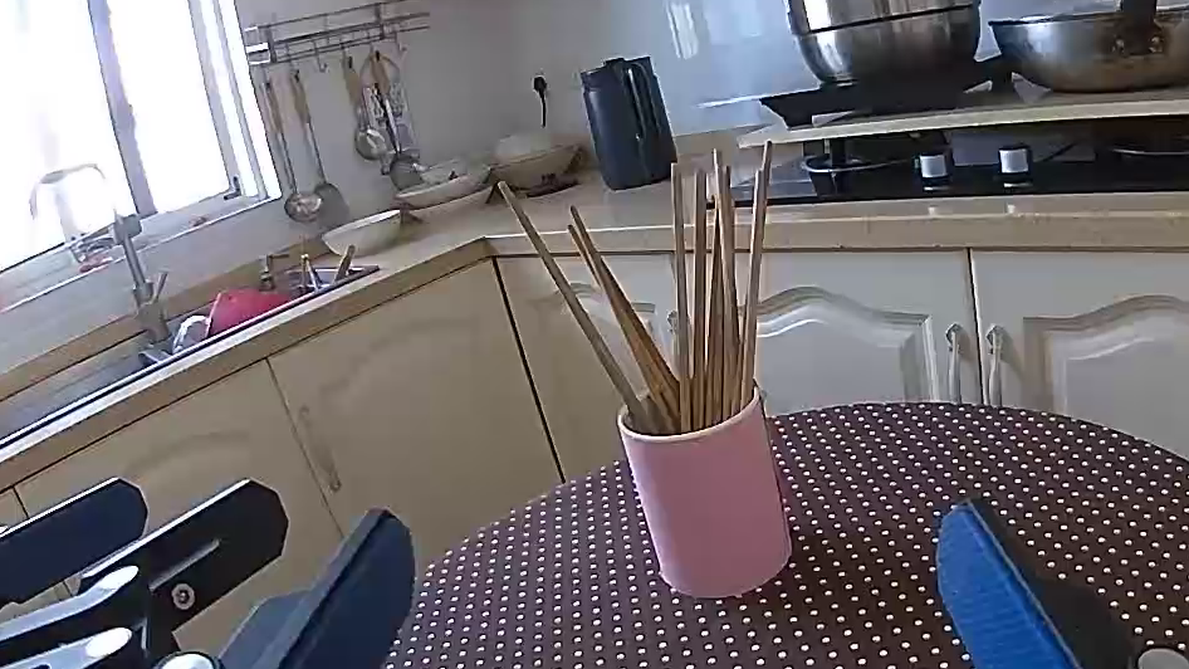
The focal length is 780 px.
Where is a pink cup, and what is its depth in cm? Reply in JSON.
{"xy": [709, 492], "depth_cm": 40.5}
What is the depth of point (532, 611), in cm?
44.9
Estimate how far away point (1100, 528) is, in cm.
38.8
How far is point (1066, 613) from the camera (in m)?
0.077
